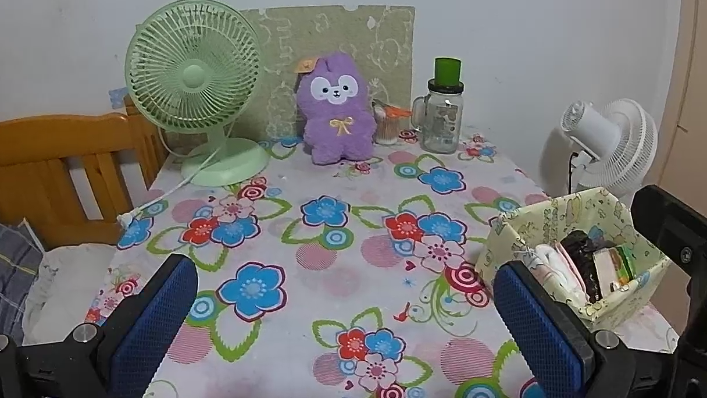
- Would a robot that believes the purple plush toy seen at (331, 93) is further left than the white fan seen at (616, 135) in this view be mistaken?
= no
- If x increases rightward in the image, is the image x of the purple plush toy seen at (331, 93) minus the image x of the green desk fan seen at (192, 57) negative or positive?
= positive
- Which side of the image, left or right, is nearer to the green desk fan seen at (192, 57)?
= left
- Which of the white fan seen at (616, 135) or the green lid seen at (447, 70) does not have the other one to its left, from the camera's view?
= the green lid
